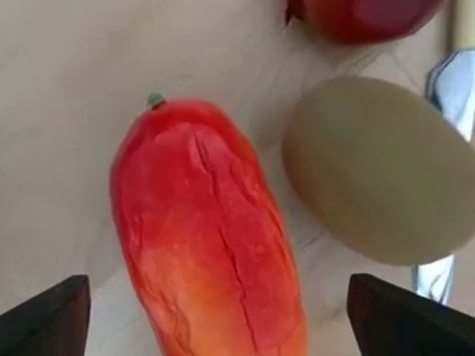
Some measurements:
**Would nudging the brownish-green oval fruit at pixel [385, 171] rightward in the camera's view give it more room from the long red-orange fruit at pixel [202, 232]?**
Yes

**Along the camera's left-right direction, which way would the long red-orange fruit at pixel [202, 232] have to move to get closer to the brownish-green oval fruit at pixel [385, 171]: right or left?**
Right

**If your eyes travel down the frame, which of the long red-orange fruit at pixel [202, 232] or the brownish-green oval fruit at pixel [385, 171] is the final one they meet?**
The long red-orange fruit

